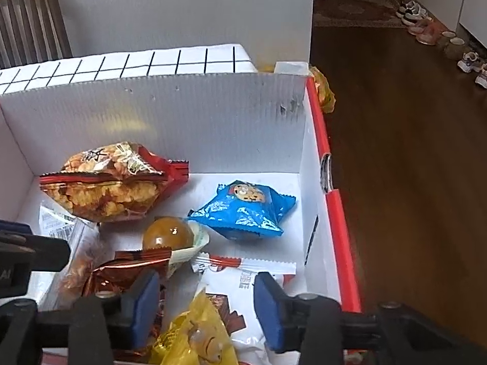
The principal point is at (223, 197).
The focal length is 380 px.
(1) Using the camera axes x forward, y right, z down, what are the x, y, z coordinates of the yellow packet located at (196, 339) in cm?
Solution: 19.9, -0.6, 8.2
